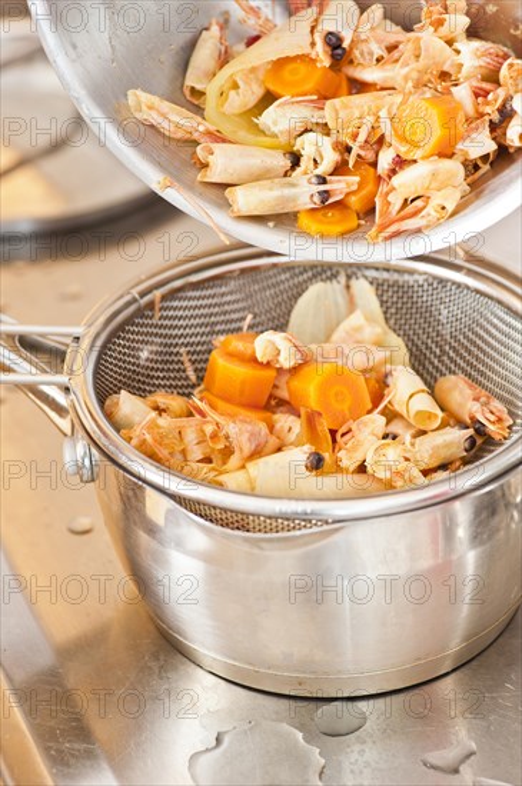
Relative to the camera, the mesh strainer sits at a depth of 75.3 cm.
The prawn shell @ column 285, row 195 lies at roughly 67.0 cm from the camera.
Relative to the camera, the water droplet @ column 449, row 756 sits at a depth of 62.9 cm.
The estimated depth of the surface at column 404, row 56 from the camera is 66.5 cm.
The distance between the lens and the surface at column 95, row 586 is 70.7 cm.
The image puts the orange carrot slice @ column 329, row 392 at a depth of 68.9 cm.
The camera's distance to the surface at column 492, row 356 comes out to 71.0 cm.
